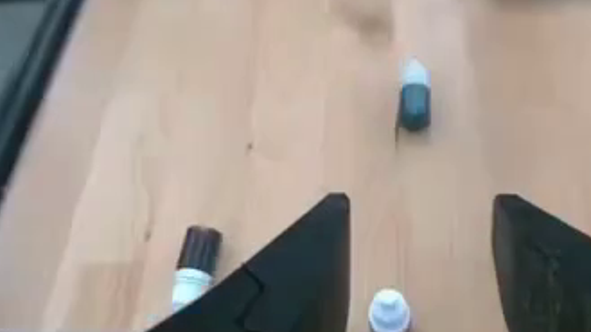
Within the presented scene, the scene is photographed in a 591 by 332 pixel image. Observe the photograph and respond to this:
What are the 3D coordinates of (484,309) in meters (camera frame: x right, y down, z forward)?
(0.091, 0.069, 0.278)

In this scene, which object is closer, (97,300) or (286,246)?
(286,246)

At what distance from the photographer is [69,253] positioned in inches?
13.06

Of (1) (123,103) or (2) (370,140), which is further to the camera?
(1) (123,103)

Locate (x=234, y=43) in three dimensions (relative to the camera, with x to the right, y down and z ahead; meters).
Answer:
(-0.041, -0.085, 0.409)

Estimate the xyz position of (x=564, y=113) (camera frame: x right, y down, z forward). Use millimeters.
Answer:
(161, -31, 334)

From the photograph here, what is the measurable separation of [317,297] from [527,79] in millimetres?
321

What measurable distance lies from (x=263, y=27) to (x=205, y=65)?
0.050 m

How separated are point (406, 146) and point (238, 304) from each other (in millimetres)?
282

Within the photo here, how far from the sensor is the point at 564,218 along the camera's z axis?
297 mm

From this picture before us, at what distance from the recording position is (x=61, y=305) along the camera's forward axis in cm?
31.5

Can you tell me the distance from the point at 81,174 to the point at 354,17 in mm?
205

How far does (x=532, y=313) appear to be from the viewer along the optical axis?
0.085 m

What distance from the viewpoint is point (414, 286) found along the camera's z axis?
0.291 meters

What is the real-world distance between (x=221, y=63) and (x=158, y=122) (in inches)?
2.33

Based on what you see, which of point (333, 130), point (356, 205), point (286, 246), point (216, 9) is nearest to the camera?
point (286, 246)

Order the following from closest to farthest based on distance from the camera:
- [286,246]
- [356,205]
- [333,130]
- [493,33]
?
[286,246] → [356,205] → [333,130] → [493,33]

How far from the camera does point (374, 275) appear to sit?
29.7cm

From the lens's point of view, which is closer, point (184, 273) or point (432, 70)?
point (184, 273)

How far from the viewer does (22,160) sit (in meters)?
0.375

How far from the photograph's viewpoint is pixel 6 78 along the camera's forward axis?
1.369ft

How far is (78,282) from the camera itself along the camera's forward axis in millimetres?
321

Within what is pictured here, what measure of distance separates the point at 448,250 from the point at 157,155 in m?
0.180
